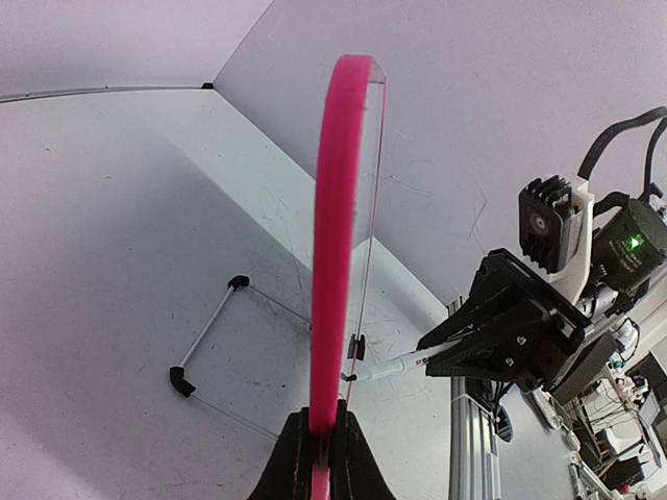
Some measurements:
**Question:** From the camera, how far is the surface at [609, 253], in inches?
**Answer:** 8.2 in

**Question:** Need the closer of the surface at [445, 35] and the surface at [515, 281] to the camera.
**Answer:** the surface at [515, 281]

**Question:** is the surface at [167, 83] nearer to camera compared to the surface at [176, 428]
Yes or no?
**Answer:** no

